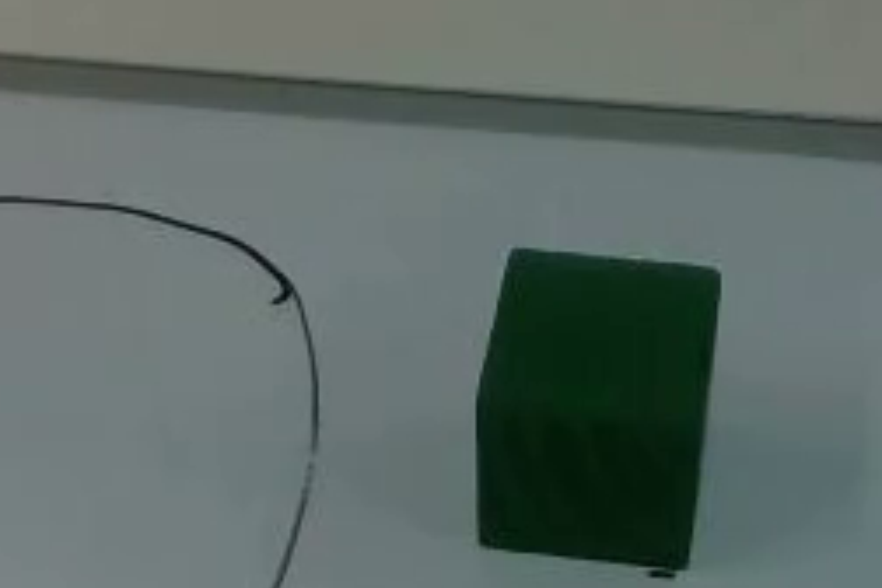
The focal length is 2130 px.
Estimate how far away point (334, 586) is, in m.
0.483
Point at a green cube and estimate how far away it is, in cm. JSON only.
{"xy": [596, 400], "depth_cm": 45.1}
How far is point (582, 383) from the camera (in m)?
0.454
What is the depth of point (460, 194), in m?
0.573
